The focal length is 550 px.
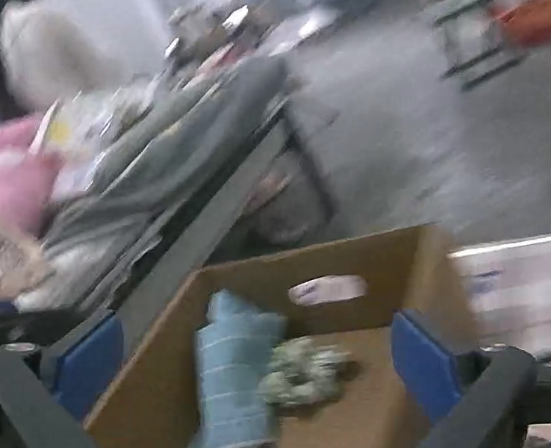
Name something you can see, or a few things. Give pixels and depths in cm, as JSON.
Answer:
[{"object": "blue cloth", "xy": [231, 377], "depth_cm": 51.9}]

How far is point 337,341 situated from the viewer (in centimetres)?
56.5

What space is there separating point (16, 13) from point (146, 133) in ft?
1.741

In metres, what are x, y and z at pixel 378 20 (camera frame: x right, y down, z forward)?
(0.677, -1.307, 3.416)

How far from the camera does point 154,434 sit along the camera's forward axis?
0.502m

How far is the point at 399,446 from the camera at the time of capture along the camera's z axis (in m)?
0.316

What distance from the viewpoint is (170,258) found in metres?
1.125

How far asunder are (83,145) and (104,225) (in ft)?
0.899

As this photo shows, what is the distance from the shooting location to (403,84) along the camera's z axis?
7.505 ft

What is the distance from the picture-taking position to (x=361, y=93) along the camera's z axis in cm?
243.0

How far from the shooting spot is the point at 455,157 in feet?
5.213

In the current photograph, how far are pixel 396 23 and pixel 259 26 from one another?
1494 millimetres

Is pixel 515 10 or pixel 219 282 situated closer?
pixel 219 282

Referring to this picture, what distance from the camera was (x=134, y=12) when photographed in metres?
2.979

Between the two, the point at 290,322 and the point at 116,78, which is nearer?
the point at 290,322

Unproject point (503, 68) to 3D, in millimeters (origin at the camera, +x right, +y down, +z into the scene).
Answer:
(859, -570, 1917)

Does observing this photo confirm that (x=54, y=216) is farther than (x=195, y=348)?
Yes

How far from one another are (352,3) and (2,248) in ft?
11.164
